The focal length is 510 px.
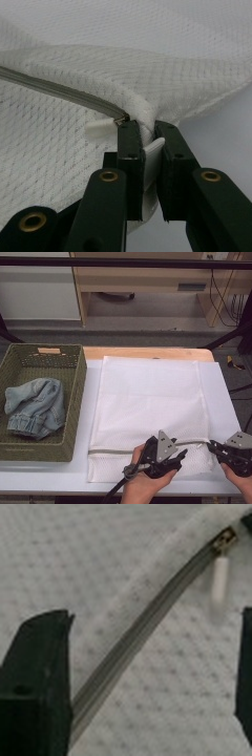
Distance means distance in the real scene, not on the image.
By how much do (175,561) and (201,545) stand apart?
1.3cm

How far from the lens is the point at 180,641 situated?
19.0 cm

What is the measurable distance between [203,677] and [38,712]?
0.411 feet

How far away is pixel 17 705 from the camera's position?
7.3cm

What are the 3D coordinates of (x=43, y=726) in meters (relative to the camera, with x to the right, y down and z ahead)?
(-0.012, 0.014, 0.074)

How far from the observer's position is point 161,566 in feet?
0.549

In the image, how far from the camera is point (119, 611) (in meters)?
0.163

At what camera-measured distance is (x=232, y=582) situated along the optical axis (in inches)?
7.46

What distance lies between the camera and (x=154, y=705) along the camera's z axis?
189mm

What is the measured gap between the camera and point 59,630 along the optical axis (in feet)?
0.313

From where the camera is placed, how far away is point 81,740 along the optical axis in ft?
0.608

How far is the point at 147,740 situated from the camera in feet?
0.611

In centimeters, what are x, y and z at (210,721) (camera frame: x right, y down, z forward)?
(3.1, 3.4, 19.0)

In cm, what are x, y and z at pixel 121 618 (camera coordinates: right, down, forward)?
(-0.2, -0.4, 16.3)
